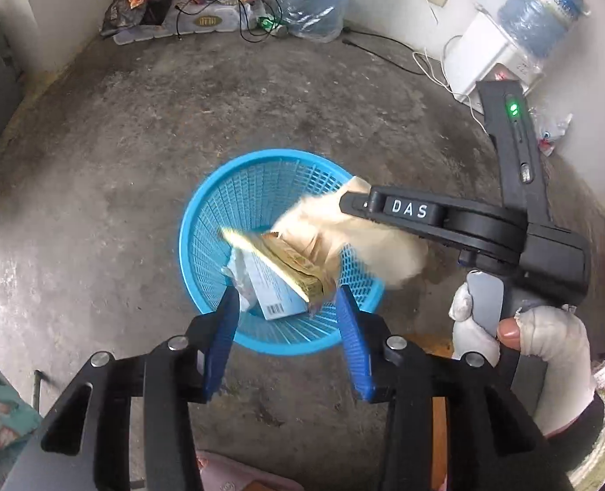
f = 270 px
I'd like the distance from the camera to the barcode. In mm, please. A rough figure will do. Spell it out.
Four hundred nineteen millimetres
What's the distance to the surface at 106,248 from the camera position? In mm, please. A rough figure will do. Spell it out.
Four hundred thirty-eight millimetres
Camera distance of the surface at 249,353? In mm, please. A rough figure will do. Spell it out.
Four hundred fifty-five millimetres
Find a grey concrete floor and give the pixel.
111,167
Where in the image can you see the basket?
208,211
